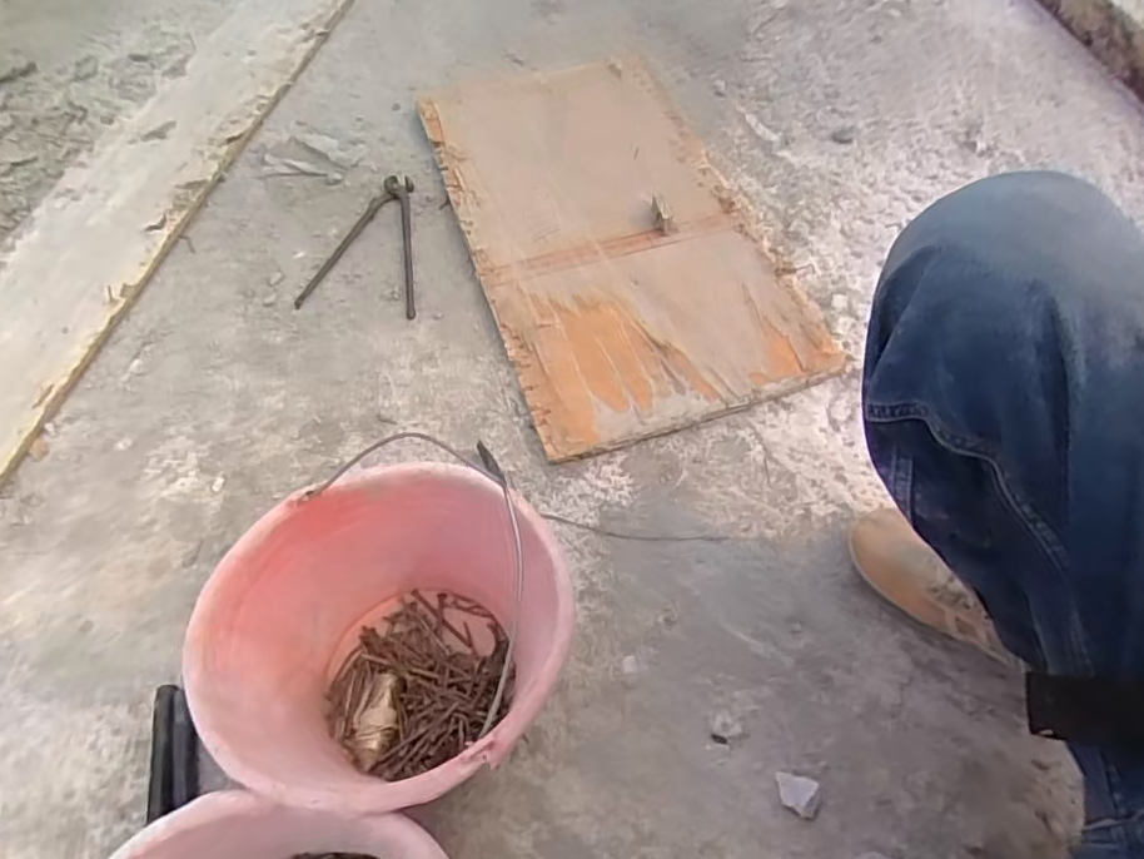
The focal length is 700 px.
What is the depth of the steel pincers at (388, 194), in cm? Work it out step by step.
Edges: (406, 175), (407, 319)
Real size ≈ 18.1 cm
Size in the image = sqrt((407 - 406)^2 + (319 - 175)^2) = 144 px
Depth = focal length * real size / size in the image = 700 * 18.1 / 144 = 88.0 cm
